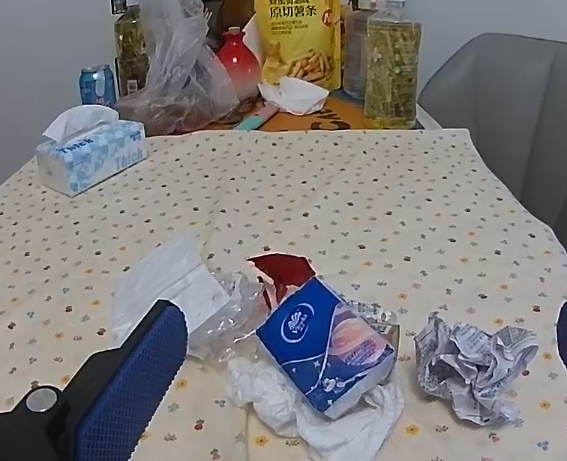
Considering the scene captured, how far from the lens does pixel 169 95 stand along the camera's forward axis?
732mm

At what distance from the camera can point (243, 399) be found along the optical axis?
25.9 cm

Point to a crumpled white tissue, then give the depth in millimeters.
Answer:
[340, 425], 235 millimeters

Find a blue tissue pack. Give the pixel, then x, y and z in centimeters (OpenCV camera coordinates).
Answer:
(327, 351), at (2.2, 6.7, 24.9)

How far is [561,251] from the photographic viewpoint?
0.397 meters

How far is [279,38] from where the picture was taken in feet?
2.769

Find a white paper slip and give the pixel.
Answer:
(160,290)

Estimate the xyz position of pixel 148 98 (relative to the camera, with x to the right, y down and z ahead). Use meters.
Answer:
(-0.226, -0.206, 0.712)

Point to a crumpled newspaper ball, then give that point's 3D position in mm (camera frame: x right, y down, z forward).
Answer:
[472, 365], at (102, 78, 235)

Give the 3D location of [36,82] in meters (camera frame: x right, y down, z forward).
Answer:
(-0.705, -0.376, 1.106)

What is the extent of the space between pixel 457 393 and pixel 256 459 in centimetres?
12.2

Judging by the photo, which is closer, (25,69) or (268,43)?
(268,43)

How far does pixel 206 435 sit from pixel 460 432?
0.150 meters

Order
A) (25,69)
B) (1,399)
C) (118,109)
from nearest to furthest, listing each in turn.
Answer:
(1,399) → (118,109) → (25,69)

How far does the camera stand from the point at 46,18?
1.023 metres

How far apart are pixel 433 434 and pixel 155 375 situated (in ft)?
0.672

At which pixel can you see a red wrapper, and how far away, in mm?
[284, 272], 331 mm

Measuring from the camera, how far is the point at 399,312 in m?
0.343

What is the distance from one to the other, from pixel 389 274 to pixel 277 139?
1.128 ft

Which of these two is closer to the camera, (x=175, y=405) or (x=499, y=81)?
(x=175, y=405)

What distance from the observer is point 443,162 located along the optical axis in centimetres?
59.5

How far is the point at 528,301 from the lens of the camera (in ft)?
1.106
